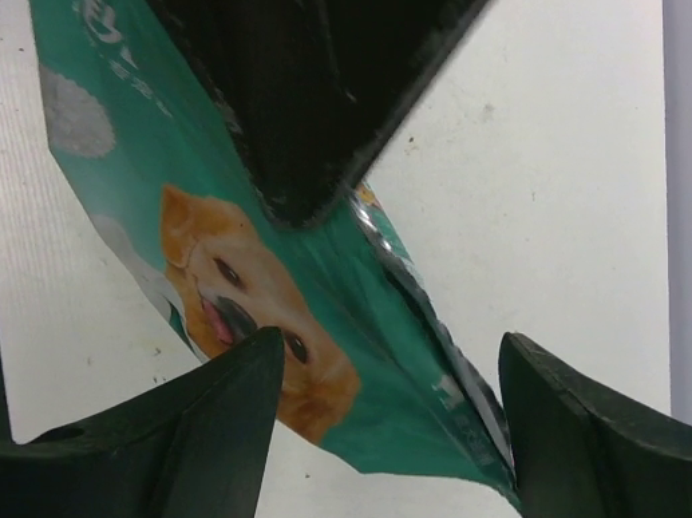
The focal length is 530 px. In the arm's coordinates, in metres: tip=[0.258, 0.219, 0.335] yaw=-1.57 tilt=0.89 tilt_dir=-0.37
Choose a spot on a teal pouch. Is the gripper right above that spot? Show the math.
Teal pouch: at (130, 145)
Where the gripper would land: (391, 342)
Error right in the picture ≈ -0.069 m
Error up in the picture ≈ 0.064 m
Picture right, in the arm's axes = (cos(yaw), sin(yaw)) = (cos(-1.57), sin(-1.57)) = (0.001, -1.000)
Picture up, in the arm's axes = (-sin(yaw), cos(yaw)) = (1.000, 0.001)
Move = error right · picture right + error up · picture up = -0.069 · (0.001, -1.000) + 0.064 · (1.000, 0.001) = (0.064, 0.069) m
Target = tip + move = (0.258, 0.219) + (0.064, 0.069) = (0.322, 0.288) m
Distance to move = √(0.064² + 0.069²) = 0.094 m
Lined up (within 0.02 m)? 0.094 ≥ 0.02, so no
